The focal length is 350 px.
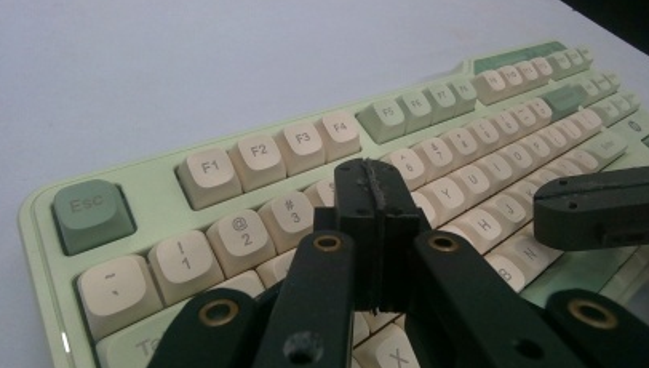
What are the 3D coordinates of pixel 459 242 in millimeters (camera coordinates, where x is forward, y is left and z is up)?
(72, -28, -12)

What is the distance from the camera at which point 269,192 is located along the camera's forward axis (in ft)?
0.428

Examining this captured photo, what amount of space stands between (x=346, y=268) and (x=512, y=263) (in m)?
0.099

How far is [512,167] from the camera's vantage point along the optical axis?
17.1 cm

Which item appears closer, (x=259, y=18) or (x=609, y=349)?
(x=609, y=349)

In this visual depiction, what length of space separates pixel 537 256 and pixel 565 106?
0.122 m

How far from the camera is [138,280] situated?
9.6 cm

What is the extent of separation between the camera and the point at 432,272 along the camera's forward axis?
0.063m

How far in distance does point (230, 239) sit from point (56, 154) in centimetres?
10.5

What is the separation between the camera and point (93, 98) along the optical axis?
0.178m

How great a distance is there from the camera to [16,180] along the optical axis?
0.143 m

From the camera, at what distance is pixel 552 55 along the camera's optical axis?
239 millimetres

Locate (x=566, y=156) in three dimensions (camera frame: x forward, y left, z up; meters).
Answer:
(0.189, -0.134, 0.015)

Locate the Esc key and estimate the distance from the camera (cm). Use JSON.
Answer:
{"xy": [91, 213], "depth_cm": 10.1}

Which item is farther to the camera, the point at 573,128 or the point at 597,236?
the point at 573,128

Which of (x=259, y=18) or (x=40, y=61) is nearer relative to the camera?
(x=40, y=61)

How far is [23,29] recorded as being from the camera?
19.7 cm

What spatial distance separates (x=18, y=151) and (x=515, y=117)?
24.3cm
